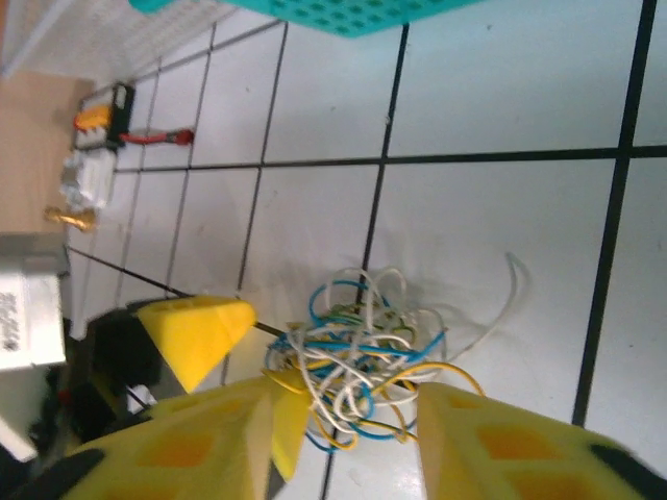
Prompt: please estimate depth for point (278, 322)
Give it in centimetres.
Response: 24.1 centimetres

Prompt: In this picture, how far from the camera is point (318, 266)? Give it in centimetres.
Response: 22.5 centimetres

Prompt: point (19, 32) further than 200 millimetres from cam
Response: Yes

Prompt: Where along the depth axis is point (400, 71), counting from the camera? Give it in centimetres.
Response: 20.3 centimetres

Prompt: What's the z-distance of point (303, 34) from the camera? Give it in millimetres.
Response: 257 millimetres

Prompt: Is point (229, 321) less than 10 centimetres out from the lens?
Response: No

